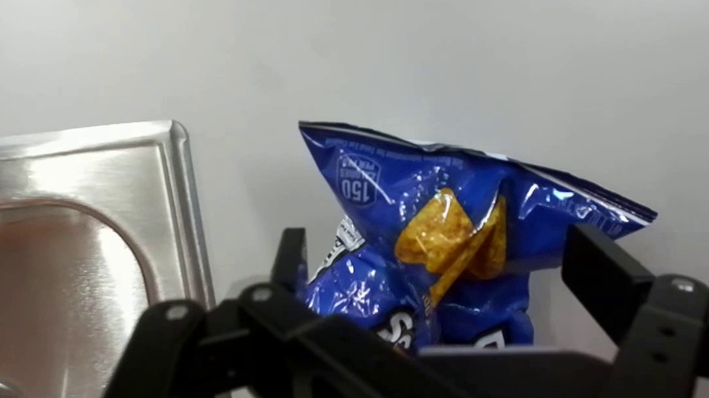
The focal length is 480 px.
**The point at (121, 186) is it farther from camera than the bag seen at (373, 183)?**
Yes

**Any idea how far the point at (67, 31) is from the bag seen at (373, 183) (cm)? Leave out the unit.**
16.8

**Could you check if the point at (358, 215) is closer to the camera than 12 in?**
Yes

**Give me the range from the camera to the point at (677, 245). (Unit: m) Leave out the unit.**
0.242

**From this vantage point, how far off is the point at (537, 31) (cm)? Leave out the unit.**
22.2

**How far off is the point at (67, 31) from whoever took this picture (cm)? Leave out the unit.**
22.4

